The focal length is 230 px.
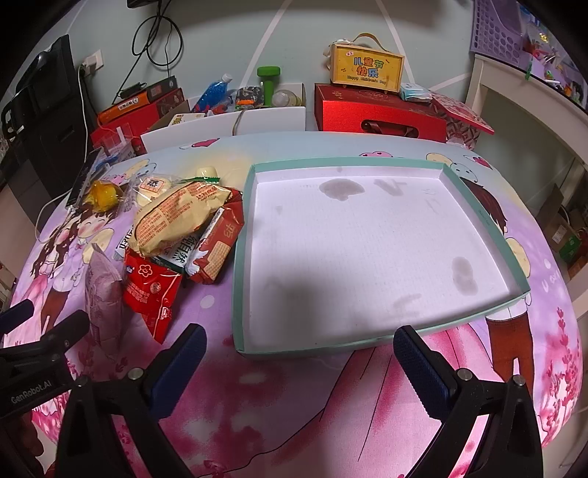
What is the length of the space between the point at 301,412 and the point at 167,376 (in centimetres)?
11.2

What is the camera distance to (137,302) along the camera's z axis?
0.15 m

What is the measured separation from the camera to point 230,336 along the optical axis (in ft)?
0.57

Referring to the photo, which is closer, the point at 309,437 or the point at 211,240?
the point at 309,437

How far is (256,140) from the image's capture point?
14.85 inches

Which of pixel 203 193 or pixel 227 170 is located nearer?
pixel 203 193

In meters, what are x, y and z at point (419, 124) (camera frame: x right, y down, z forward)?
(0.300, -0.334, 0.425)

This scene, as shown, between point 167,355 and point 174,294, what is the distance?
10.2cm

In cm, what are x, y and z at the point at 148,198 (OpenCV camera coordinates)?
(-19.0, -7.8, 23.5)

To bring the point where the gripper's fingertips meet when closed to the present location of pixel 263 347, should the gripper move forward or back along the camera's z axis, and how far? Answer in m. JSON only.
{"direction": "forward", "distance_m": 0.039}

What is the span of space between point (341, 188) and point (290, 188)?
0.07 m

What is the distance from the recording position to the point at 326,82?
1.853 feet

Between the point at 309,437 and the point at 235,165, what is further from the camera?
the point at 235,165

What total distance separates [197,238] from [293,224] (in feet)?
0.34

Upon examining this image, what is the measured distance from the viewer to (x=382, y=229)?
0.23 meters

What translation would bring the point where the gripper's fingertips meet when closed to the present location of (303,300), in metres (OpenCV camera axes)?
(0.004, -0.001, 0.062)

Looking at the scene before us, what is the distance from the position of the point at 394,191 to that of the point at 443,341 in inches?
7.83

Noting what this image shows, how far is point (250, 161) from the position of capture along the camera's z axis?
1.085 ft

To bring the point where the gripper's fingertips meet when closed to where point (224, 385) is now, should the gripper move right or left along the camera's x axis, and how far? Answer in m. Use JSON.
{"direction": "left", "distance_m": 0.058}

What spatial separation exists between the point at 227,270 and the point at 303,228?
0.295 ft

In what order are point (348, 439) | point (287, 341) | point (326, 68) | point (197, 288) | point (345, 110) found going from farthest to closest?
point (326, 68), point (345, 110), point (197, 288), point (287, 341), point (348, 439)

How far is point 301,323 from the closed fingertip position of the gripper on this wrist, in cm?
5.2

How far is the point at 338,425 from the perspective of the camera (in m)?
0.13

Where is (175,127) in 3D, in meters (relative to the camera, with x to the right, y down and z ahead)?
(-0.283, -0.305, 0.401)

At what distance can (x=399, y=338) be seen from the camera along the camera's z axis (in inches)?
3.92

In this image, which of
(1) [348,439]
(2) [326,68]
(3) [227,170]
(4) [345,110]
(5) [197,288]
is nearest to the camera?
(1) [348,439]

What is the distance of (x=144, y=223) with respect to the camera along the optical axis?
0.15 m
